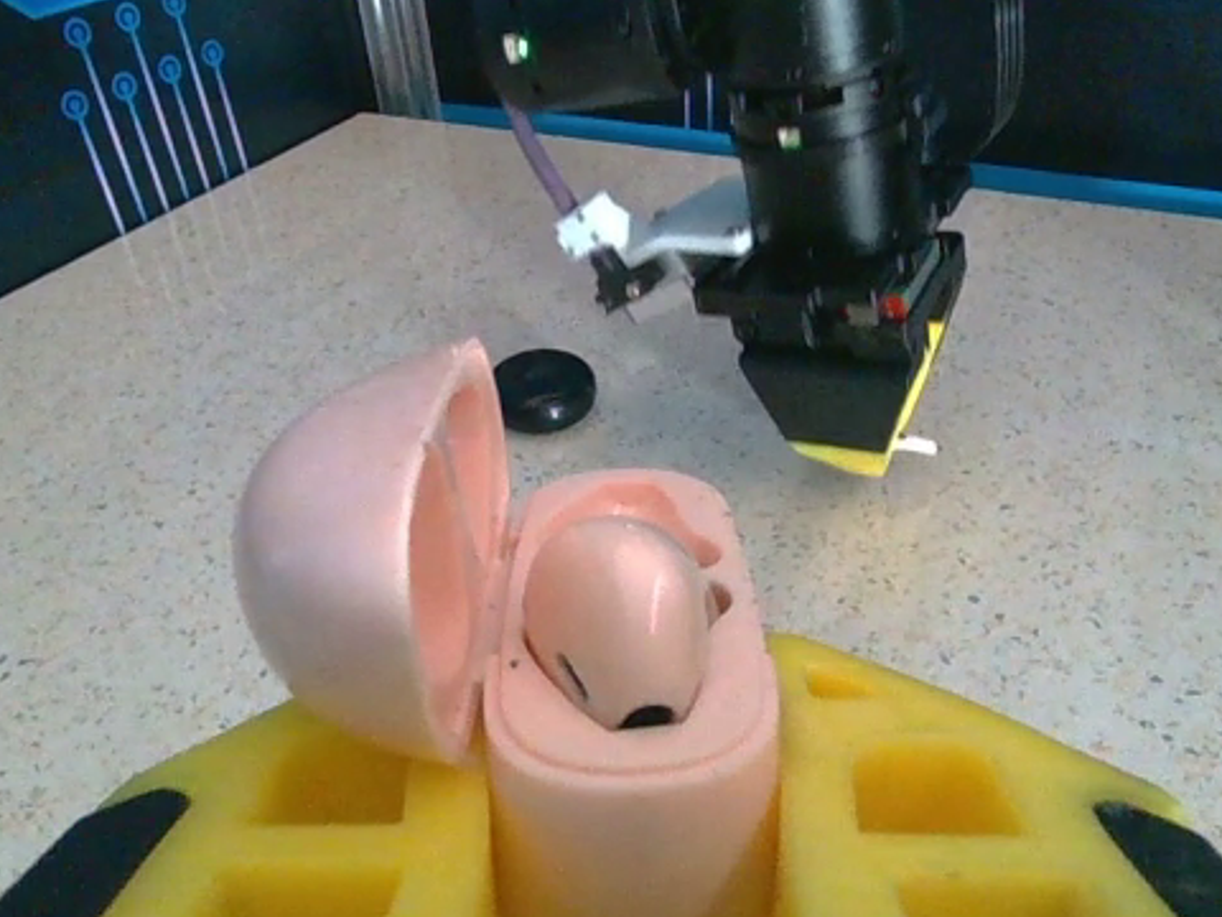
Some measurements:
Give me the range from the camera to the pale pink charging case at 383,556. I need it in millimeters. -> ~58 mm
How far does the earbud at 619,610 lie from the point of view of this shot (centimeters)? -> ~6.4 cm
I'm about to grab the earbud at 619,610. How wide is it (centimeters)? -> ~1.3 cm
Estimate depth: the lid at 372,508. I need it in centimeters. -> ~6.1 cm
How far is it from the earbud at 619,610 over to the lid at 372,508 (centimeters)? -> ~1.7 cm
